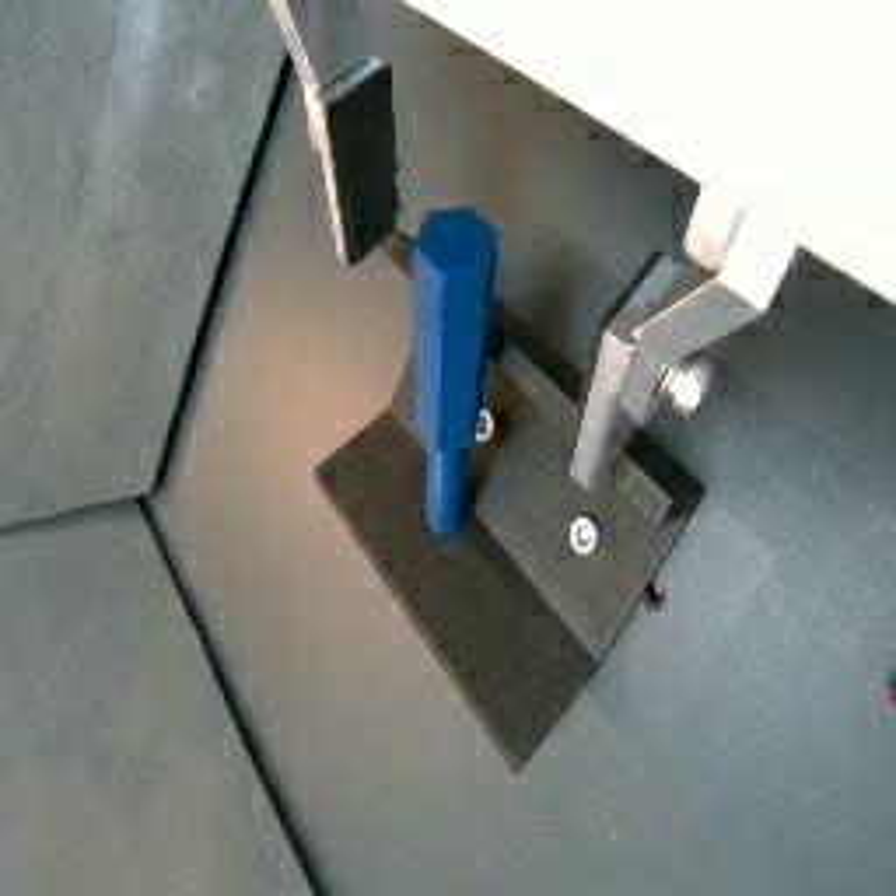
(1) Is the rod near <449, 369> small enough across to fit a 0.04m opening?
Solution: Yep.
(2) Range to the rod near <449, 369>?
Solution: It's 154mm away.
